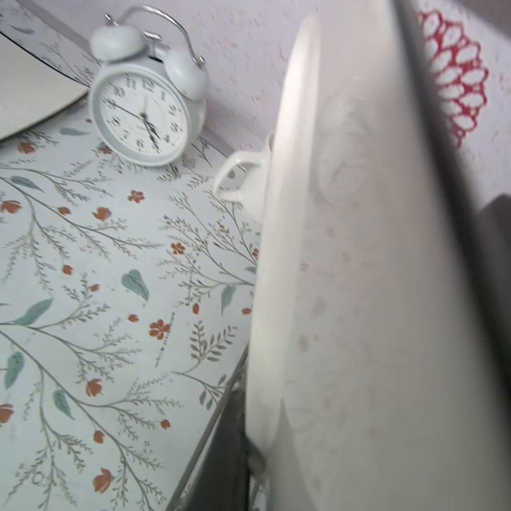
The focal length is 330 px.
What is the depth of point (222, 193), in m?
0.405
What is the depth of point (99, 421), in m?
0.235
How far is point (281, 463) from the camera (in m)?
0.072
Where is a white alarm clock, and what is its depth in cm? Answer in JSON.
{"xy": [152, 81], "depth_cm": 32.3}
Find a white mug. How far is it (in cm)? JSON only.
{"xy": [250, 194], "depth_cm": 38.4}
